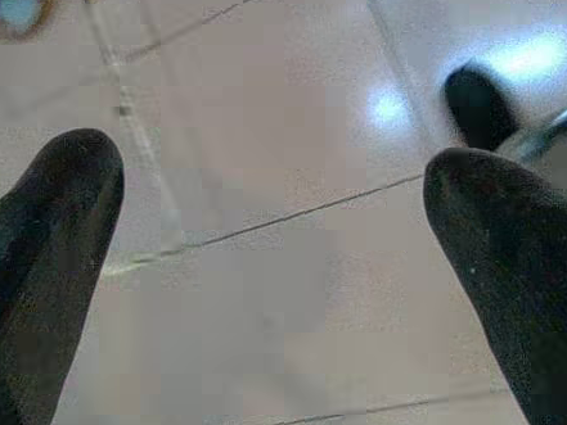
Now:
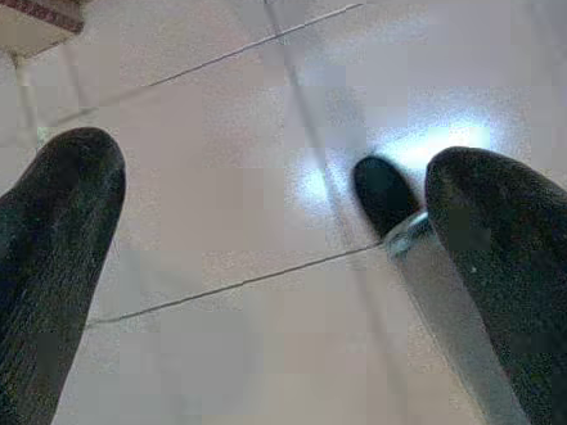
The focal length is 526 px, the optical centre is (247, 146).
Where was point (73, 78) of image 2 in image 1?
[143, 11]
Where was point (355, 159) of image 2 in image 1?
[443, 74]
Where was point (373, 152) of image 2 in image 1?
[464, 65]
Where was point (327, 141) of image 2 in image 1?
[409, 57]
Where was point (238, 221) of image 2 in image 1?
[318, 144]
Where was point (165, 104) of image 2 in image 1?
[237, 30]
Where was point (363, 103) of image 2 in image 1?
[447, 13]
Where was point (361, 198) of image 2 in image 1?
[447, 114]
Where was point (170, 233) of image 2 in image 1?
[250, 159]
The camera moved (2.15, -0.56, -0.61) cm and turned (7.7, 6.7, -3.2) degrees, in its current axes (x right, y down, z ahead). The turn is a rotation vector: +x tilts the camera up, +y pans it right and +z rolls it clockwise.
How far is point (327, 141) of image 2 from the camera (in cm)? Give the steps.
Match in image 1: (409, 57)
Lens distortion: small
With the camera's turn undone = (409, 57) rotated by (-7.7, -6.7, 3.2) degrees = (345, 137)
Shift in x = 345 - 327 = 18 px
Pixels from centre = 345 - 247 = 98 px
Depth = (focal length * move right - pixels from centre * move ahead) / shift = (526 * 2.15 - 98 * (-0.61)) / 18 = (1130.9 - (-59.78)) / 18 = 1190.68 / 18 = 66.1 cm
